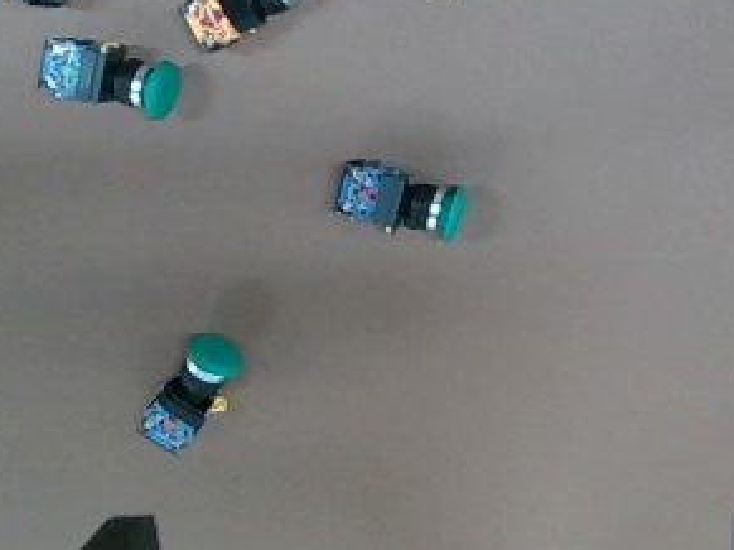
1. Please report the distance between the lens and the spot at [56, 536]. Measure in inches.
~29.8 inches.
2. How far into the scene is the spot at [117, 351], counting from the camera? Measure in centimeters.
~70.8 centimeters.
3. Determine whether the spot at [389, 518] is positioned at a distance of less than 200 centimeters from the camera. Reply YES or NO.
YES.
